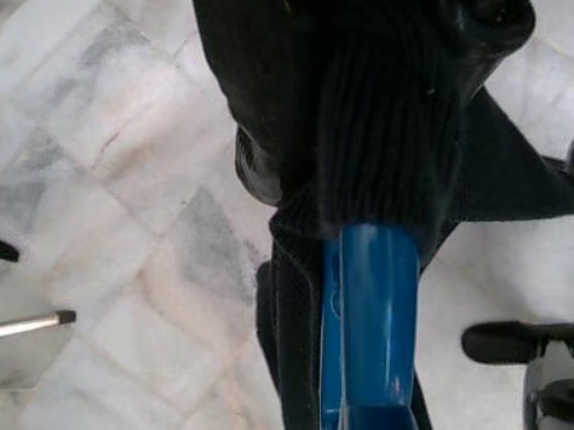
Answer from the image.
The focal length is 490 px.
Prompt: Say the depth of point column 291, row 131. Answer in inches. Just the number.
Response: 2.8

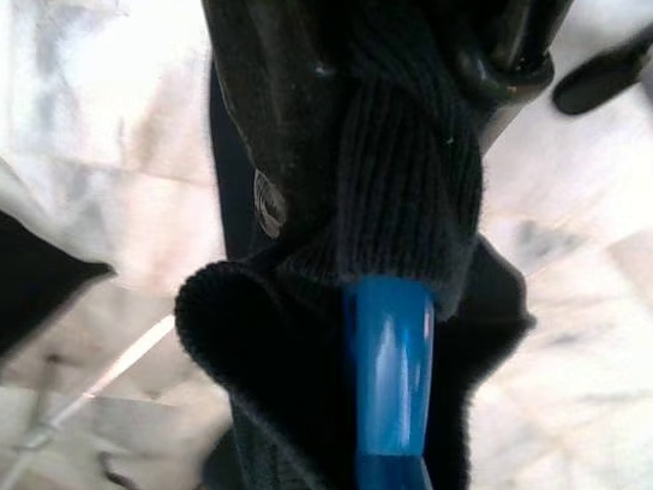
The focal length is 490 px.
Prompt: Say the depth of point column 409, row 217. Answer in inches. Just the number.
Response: 2.4

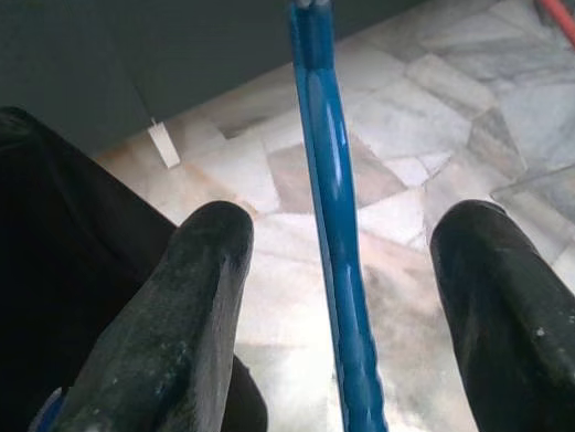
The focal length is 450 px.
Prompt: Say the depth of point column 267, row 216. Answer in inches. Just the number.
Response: 39.7

